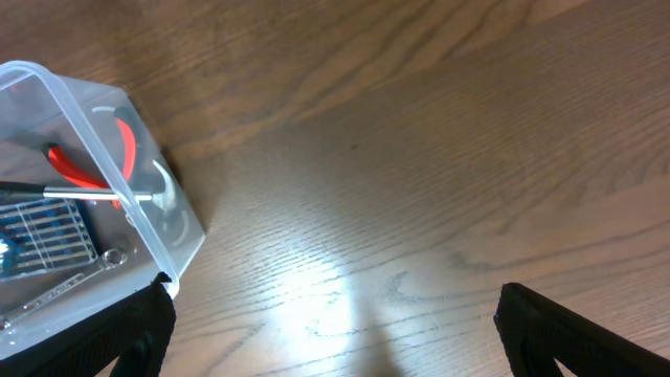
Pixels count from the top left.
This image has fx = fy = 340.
Compare the depth of pixel (267,53) and pixel (59,294); which is closer to the camera?

pixel (267,53)

Say how far pixel (330,241) is from pixel (267,53). Give it in meters. Round it. Just the number.

0.18

Distance of pixel (250,168) from the lens in meters? Round it. Just the number.

0.32

Compute the depth of pixel (231,141) in camera coordinates. Give it in meters. Round it. Just the number.

0.32

Where along the depth axis is pixel (330,241), counting from the camera in meters? Round it. Just the number.

0.34

